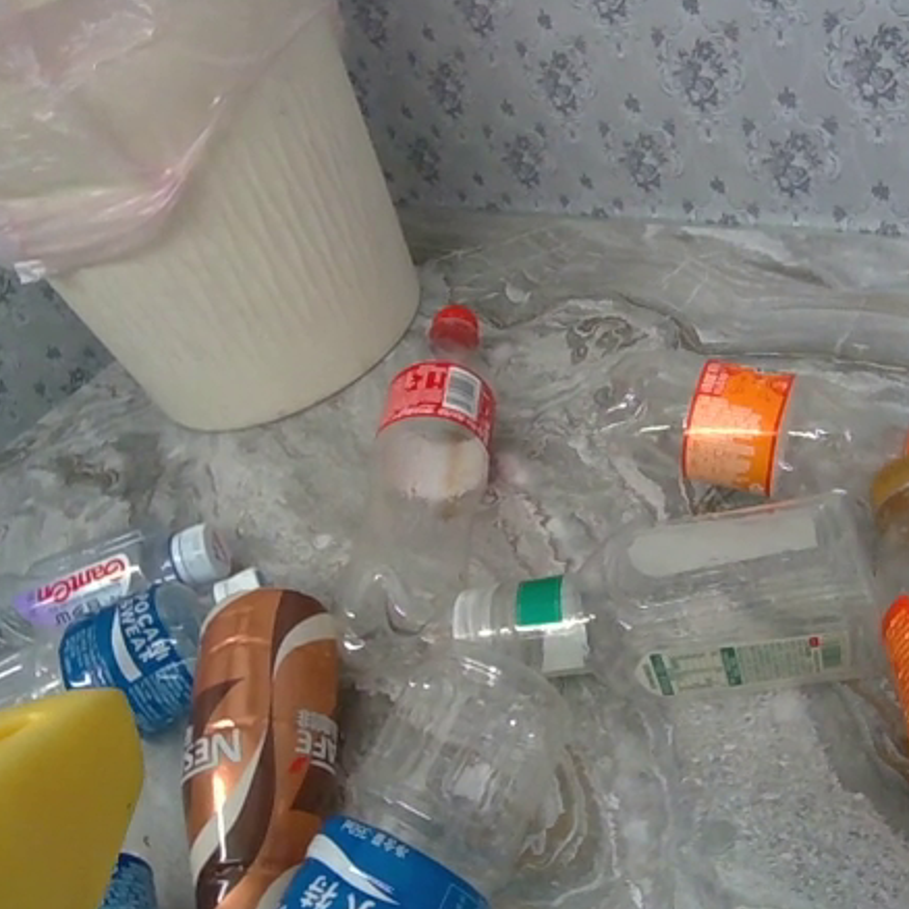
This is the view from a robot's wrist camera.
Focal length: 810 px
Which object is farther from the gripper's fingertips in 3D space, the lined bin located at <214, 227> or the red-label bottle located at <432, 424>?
lined bin
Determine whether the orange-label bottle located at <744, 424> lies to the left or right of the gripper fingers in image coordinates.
right
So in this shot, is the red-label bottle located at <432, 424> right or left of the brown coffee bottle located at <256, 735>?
right
